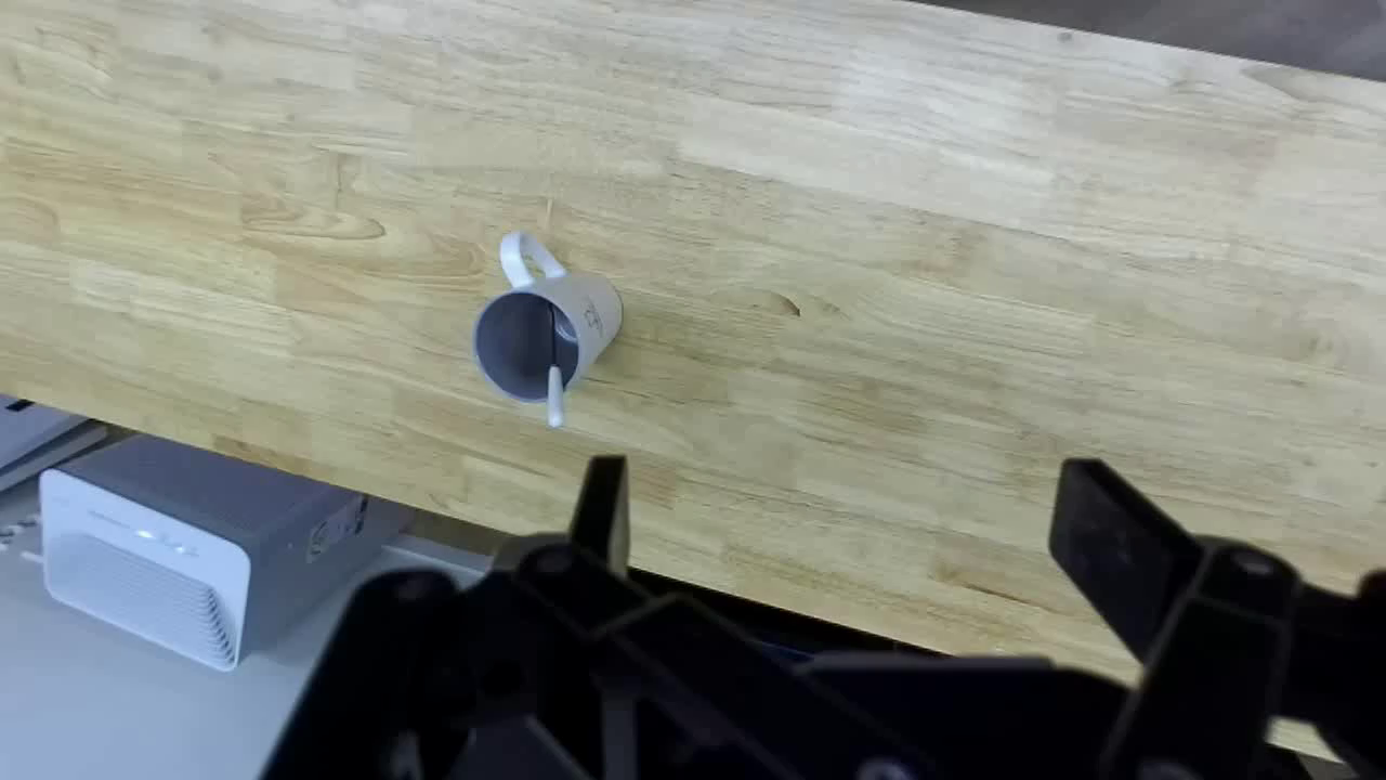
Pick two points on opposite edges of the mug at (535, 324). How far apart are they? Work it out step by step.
Actual size ≈ 8.8 cm
Endpoints: (492, 299), (595, 359)
Apparent size = √((595 - 492)² + (359 - 299)²) = 119 px
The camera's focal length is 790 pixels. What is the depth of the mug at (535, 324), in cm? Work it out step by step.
Distance = focal length · actual size / apparent size = 790 · 8.8 / 119 = 58.4 cm
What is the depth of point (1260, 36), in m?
1.199
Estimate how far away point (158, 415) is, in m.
0.814
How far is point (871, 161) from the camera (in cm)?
60.6
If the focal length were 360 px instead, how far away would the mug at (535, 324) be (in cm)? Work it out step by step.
Distance = focal length · actual size / apparent size = 360 · 8.8 / 119 = 26.6 cm
